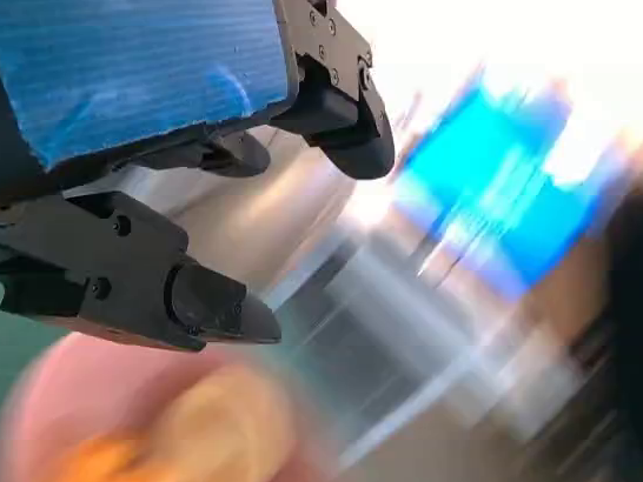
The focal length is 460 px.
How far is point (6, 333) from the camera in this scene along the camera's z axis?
30.2 centimetres

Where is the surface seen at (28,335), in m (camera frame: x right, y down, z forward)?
(-0.205, 0.067, 0.313)

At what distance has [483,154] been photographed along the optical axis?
104.5cm

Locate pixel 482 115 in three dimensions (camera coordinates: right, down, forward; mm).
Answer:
(352, -276, 1025)

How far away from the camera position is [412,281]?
1.09 meters

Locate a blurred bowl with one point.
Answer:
(66, 422)

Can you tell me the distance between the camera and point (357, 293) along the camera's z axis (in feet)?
3.59

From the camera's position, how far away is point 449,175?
41.62 inches

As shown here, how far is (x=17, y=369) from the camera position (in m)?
0.29

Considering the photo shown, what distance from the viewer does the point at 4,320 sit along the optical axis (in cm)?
30.8

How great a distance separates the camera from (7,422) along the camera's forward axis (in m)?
0.26
